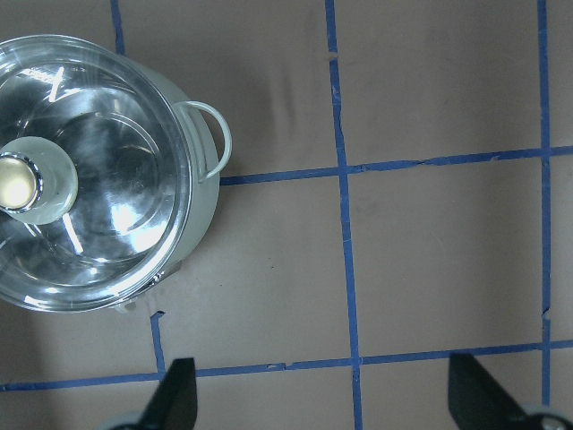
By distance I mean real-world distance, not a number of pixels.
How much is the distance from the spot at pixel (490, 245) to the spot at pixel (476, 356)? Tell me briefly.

About 14 cm apart.

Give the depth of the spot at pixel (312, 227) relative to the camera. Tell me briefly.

I'd say 50 cm.

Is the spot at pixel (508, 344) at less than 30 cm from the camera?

no

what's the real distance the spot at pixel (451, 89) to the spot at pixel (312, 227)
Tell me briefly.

About 23 cm, straight-line.

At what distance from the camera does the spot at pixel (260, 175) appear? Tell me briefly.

Roughly 49 cm from the viewpoint.

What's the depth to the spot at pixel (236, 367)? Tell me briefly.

Close to 52 cm.

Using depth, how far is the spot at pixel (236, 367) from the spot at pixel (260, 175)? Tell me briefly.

It comes to 24 cm.

